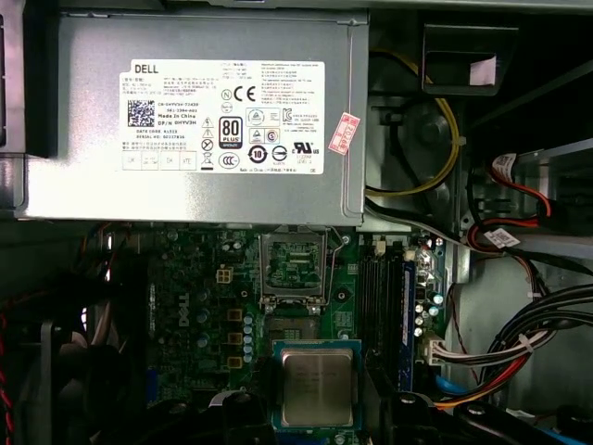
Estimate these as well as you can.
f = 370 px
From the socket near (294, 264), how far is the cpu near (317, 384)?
Close to 14 centimetres.
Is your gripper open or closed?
My gripper is partly open, with its fingers on either side of a processor.
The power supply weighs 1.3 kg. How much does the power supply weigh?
The power supply weighs 1.3 kg.
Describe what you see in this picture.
I see the inside of an open desktop computer, with a silver power supply above a green motherboard and a square processor held near the bottom of the view.
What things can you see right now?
I can see a power supply, a motherboard, a processor, an empty processor socket, a memory module, a fan and several cables.
